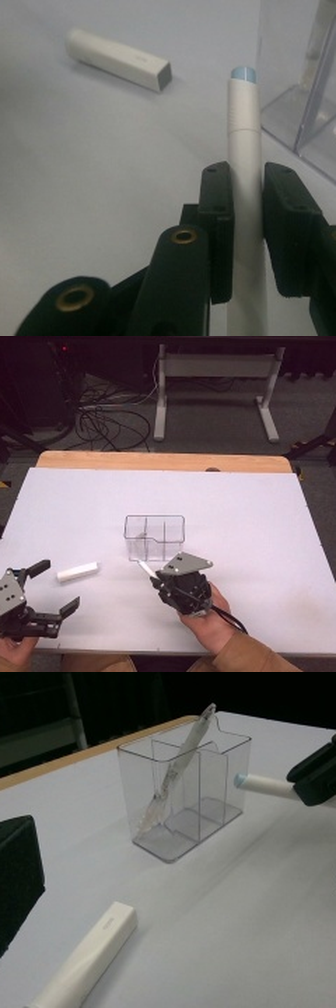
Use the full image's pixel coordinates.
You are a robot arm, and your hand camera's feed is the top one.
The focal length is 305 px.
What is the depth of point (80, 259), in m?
0.167
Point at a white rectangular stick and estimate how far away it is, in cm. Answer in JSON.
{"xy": [119, 58], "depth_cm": 23.2}
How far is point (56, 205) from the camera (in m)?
0.186
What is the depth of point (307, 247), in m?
0.073
